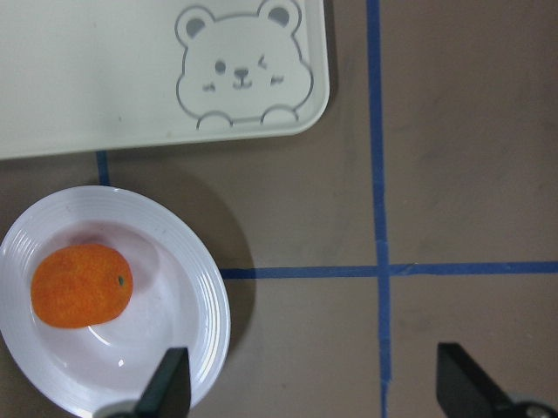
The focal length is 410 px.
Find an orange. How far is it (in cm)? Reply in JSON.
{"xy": [82, 285], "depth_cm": 31.9}
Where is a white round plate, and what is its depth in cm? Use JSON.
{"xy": [90, 369], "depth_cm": 38.6}
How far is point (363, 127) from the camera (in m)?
0.332
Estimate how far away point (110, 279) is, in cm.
33.1
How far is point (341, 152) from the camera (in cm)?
33.8
